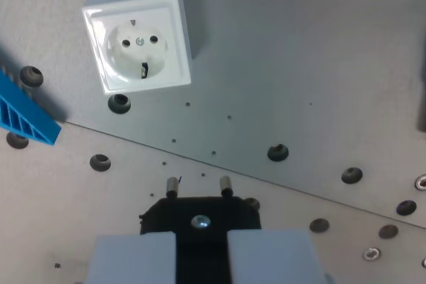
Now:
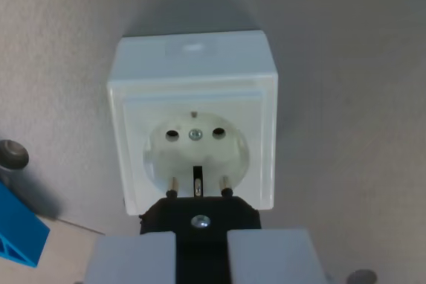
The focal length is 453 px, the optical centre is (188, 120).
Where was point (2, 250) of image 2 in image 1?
[31, 134]
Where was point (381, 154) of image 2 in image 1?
[269, 55]
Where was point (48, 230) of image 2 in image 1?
[60, 128]
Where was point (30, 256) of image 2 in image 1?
[49, 138]
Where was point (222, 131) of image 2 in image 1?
[156, 38]
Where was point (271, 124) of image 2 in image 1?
[178, 24]
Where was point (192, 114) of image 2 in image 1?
[132, 21]
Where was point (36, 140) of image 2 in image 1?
[46, 65]
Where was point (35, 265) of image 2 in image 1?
[52, 144]
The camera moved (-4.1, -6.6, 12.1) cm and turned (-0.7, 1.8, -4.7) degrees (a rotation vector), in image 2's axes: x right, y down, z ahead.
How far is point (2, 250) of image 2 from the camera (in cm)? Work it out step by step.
In image 1: (31, 134)
Lens distortion: small
With the camera's turn undone = (31, 134) rotated by (0.7, -1.8, 4.7) degrees = (15, 115)
Parallax in y = 115 − 250 = -135 px
Pixels from centre = 115 − 120 = -5 px
Depth = (focal length × move down − pixels from centre × move ahead) / parallax = (453 × (-6.6) − (-5) × 12.1) / (-135) = (-2989.8 − (-60.5)) / (-135) = -2929.3 / (-135) = 21.7 cm
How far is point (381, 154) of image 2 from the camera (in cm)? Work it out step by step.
In image 1: (269, 55)
Lens distortion: small
With the camera's turn undone = (269, 55) rotated by (0.7, -1.8, 4.7) degrees = (260, 56)
Parallax in x = 260 − 381 = -121 px
Pixels from centre = 260 − 188 = 72 px
Depth = (focal length × move right − pixels from centre × move ahead) / parallax = (453 × (-4.1) − 72 × 12.1) / (-121) = (-1857.3 − 871.2) / (-121) = -2728.5 / (-121) = 22.5 cm
